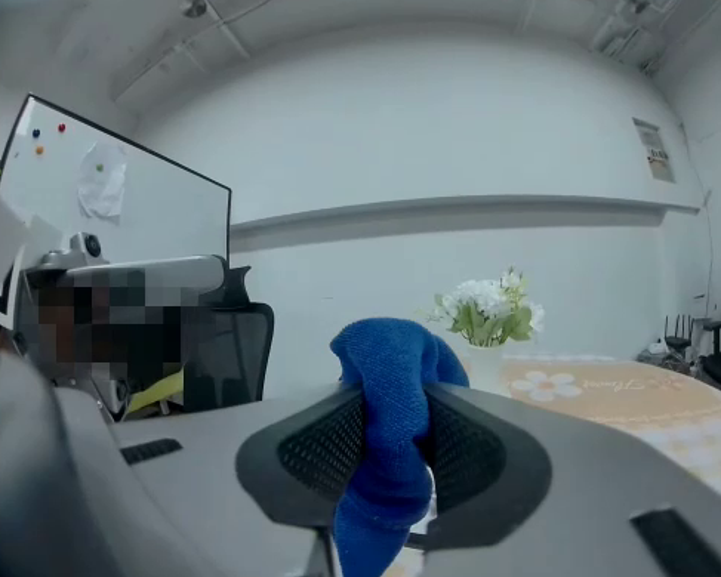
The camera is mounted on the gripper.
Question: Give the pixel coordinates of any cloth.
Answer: (x=382, y=451)

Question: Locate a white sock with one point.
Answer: There isn't a white sock in this view.

